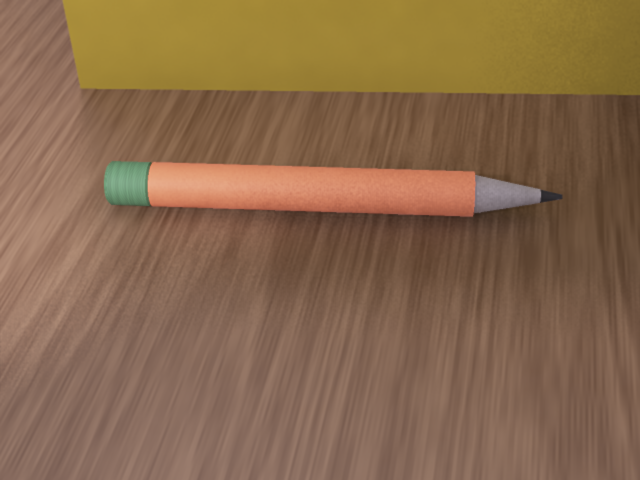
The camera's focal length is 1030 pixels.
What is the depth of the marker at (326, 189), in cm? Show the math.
Real span ≈ 14.5 cm
Edge pixels: (104, 183), (562, 196)
Span in the image = √((562 − 104)² + (196 − 183)²) = 458 px
Depth = focal length × real span / span in the image = 1030 × 14.5 / 458 = 32.6 cm
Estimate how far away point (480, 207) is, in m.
0.322
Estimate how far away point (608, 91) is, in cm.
38.0
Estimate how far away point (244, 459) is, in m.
0.259
